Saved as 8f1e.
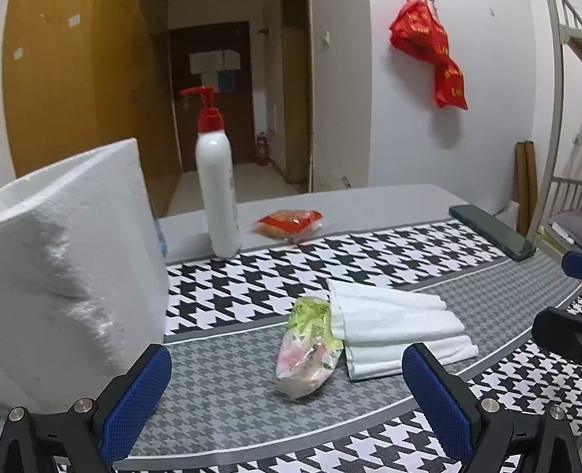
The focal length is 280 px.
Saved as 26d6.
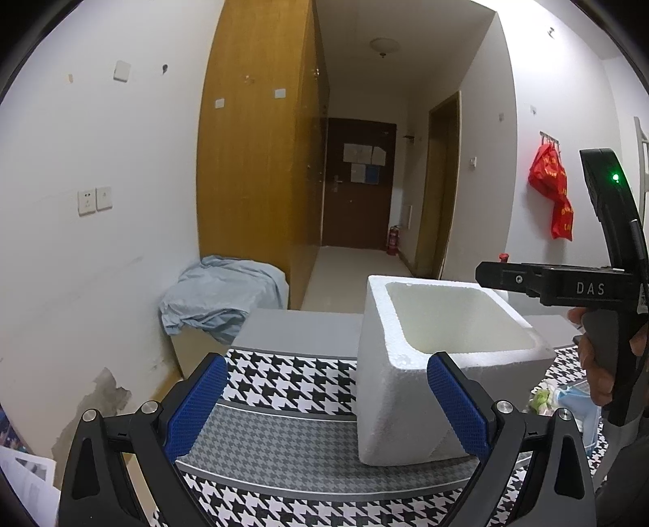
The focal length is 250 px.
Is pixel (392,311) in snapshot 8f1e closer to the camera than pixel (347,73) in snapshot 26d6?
Yes
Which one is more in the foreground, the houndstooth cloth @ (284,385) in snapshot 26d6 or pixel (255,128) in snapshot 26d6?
The houndstooth cloth @ (284,385) in snapshot 26d6
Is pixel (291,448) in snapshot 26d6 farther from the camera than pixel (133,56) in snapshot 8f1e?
No
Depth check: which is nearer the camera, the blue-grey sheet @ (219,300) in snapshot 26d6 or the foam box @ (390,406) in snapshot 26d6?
The foam box
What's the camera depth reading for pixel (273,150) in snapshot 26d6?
1179 mm
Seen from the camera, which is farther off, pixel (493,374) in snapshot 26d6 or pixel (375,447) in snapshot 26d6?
Pixel (375,447) in snapshot 26d6
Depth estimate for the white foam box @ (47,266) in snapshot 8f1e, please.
85 mm
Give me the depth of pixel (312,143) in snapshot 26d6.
1903 mm
